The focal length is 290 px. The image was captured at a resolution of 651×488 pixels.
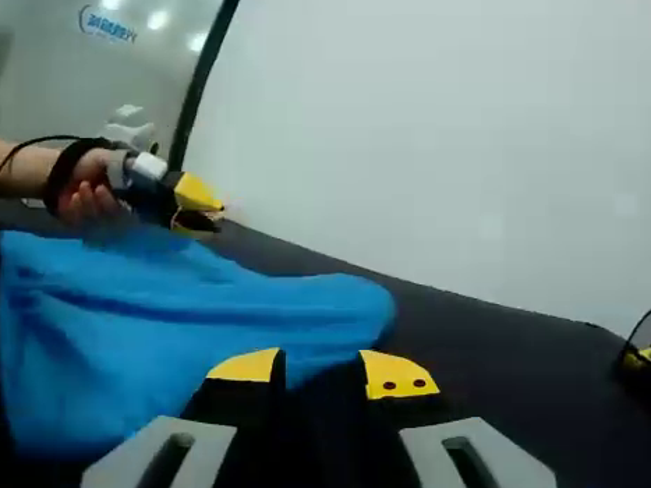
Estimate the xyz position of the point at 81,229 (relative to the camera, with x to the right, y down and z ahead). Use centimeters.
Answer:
(-27.0, -0.8, 24.4)

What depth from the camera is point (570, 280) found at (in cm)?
44.7

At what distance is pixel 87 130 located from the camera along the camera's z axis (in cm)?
66.2

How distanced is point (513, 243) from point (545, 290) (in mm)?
127

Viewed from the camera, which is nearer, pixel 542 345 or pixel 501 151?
pixel 542 345

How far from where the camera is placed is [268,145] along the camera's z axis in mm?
803

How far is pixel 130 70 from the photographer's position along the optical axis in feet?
2.31

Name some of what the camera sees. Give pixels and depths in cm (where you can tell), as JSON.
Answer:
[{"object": "glass partition", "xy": [88, 21]}, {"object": "cloth", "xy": [158, 321]}, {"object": "dark table", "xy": [506, 356], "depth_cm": 27.3}, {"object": "white wall", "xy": [506, 91], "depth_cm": 49.1}]

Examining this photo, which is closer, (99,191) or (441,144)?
(99,191)

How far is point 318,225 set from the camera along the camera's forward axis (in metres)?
0.73

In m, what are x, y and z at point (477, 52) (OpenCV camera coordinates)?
(0.361, -0.437, 0.511)

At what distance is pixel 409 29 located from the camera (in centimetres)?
58.6

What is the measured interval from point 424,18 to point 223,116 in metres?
0.71

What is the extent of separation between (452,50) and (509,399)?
70.1 centimetres

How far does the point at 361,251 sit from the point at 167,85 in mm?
915

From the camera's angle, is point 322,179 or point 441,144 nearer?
point 441,144

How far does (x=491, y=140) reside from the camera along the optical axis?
521 mm

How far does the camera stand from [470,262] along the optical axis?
558 millimetres
